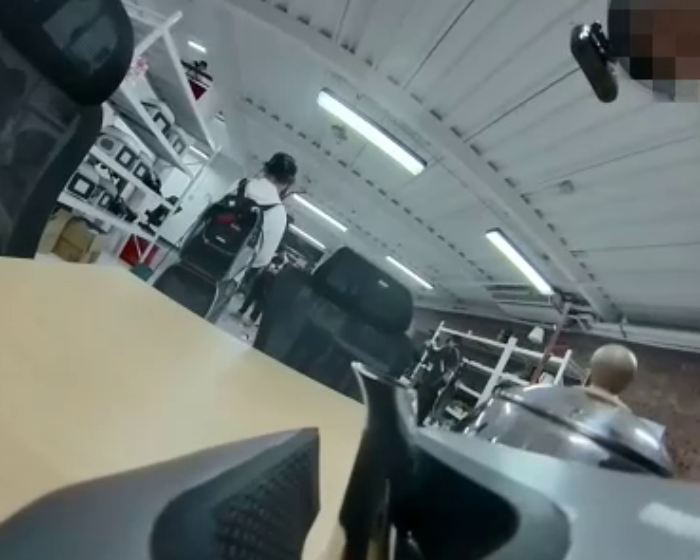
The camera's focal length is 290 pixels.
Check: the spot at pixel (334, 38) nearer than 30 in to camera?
no
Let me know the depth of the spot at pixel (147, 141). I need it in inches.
about 76.1 in
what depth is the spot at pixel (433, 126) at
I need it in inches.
about 71.6 in
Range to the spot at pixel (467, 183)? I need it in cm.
about 220.7 cm
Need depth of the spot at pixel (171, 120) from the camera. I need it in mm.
about 1762 mm
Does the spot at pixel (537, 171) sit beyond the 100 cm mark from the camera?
yes
